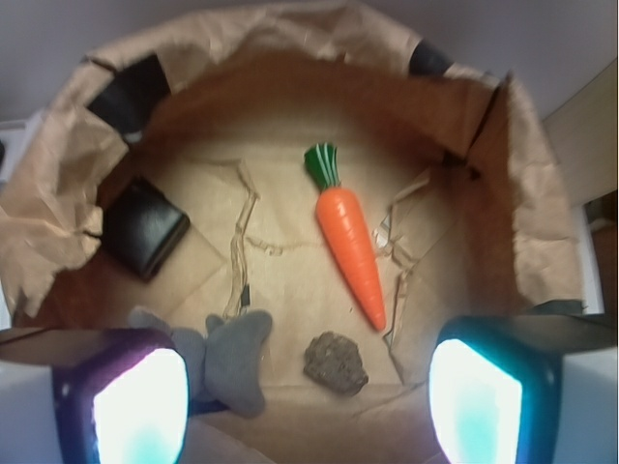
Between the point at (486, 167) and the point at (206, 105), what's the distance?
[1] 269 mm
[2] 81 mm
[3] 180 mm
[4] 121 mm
[3]

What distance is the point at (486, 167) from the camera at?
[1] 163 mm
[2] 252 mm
[1]

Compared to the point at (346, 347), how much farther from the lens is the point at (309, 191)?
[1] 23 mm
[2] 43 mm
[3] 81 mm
[2]

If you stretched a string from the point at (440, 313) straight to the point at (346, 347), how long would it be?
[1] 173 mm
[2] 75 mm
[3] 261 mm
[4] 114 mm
[2]

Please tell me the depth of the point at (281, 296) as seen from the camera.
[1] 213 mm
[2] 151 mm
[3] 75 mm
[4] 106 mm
[1]

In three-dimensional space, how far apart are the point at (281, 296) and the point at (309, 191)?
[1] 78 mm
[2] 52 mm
[1]

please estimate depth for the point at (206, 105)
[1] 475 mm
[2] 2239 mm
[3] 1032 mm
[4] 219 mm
[4]

